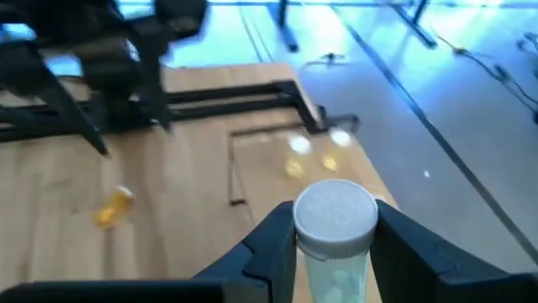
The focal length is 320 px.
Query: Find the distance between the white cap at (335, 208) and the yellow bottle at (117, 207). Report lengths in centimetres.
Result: Approximately 52 centimetres.
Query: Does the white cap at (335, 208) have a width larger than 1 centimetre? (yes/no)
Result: Yes.
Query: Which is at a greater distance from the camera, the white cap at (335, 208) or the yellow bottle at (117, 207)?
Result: The yellow bottle.
